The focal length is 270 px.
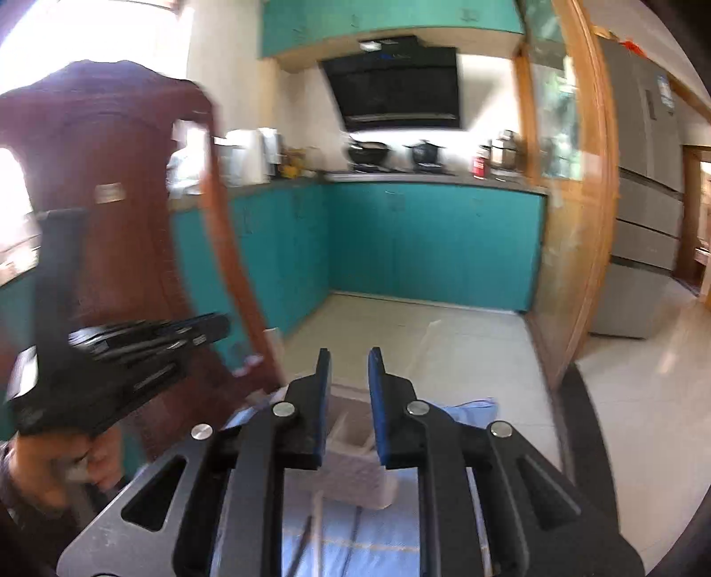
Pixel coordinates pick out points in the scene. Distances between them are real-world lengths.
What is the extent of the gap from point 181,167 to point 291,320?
0.898 metres

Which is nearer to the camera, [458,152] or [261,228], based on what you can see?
[261,228]

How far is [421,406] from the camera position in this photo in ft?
0.264

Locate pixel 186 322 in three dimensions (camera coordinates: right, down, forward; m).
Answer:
(-0.130, 0.027, 0.186)

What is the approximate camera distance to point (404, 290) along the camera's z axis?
1631 mm

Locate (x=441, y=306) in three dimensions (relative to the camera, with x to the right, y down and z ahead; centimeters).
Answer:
(54.9, 10.6, 160.5)

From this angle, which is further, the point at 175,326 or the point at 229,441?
the point at 175,326

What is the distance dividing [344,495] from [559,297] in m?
1.175

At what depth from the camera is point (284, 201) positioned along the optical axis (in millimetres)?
1185

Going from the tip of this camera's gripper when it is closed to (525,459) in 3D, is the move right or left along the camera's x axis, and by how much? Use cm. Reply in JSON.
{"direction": "right", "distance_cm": 4.5}

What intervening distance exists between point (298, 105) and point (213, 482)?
2341mm

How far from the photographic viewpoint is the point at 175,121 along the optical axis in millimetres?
274

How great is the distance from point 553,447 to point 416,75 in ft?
6.548

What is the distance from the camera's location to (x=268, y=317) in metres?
1.184

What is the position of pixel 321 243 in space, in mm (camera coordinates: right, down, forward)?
(-176, -265, 1564)

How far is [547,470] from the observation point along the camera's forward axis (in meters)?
0.045

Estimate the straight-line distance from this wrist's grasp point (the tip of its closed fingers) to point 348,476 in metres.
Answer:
0.193

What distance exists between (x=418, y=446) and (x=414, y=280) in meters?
1.558

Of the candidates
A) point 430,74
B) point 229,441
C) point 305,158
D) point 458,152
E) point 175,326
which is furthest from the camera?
point 305,158

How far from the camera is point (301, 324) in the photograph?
1.470 metres

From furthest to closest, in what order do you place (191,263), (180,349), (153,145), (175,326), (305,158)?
(305,158)
(191,263)
(153,145)
(175,326)
(180,349)

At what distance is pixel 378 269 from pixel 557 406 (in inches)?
48.17

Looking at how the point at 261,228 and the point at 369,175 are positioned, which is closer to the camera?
the point at 261,228

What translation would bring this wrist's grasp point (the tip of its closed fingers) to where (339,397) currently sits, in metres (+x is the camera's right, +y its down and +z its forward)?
(-0.015, 0.086, 0.160)

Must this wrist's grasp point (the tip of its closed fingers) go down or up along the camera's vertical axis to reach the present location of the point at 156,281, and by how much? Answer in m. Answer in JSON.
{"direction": "up", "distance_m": 0.046}

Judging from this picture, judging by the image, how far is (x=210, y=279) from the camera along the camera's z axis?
0.824 m

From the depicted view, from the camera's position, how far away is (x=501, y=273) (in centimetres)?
137.7
